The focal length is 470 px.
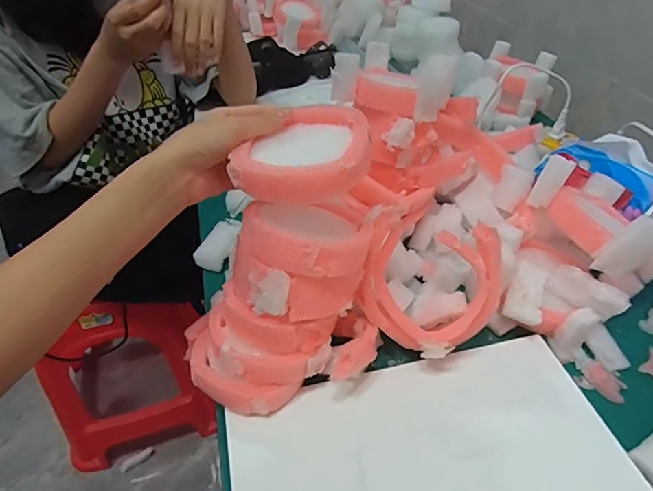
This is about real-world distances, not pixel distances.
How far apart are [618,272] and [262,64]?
73.6cm

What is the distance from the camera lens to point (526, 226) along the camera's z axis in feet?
1.53

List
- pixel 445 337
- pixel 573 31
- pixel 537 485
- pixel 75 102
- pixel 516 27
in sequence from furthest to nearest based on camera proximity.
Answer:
pixel 516 27 > pixel 573 31 > pixel 75 102 > pixel 445 337 > pixel 537 485

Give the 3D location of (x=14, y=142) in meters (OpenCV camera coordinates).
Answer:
(-0.434, -0.143, 0.652)

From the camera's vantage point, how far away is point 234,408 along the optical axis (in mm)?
386

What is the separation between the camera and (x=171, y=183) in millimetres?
323

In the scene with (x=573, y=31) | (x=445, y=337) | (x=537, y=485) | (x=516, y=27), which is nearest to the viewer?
(x=537, y=485)

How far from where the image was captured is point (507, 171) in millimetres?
506

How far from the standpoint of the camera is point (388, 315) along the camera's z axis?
409mm

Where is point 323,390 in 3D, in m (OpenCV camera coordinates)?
(-0.002, 0.125, 0.406)

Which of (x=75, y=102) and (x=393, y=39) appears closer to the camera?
(x=75, y=102)

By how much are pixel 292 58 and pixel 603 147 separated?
0.59m

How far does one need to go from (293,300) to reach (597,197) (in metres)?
0.36

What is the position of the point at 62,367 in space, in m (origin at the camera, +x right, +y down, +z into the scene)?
(-0.516, 0.239, 0.919)

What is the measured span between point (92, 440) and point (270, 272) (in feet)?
3.12

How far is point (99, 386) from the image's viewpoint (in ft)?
4.22

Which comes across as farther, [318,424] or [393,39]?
[393,39]

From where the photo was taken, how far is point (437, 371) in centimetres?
42.0

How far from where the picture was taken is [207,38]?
58.5cm

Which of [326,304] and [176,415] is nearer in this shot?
[326,304]

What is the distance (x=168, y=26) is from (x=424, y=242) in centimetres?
39.3

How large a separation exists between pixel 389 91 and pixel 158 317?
66.4cm

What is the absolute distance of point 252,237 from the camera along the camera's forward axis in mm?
363
